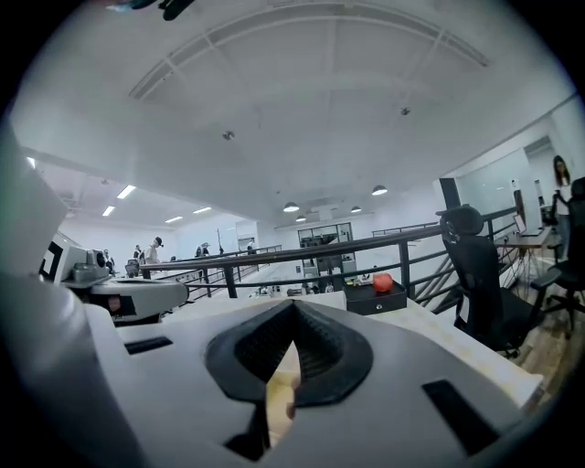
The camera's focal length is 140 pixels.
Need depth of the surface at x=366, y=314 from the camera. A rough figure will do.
45cm.
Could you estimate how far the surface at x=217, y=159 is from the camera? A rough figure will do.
The camera is 284cm from the surface at x=217, y=159.
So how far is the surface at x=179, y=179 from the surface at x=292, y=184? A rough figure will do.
My estimate is 352cm.
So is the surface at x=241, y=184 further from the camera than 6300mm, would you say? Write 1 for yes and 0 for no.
0
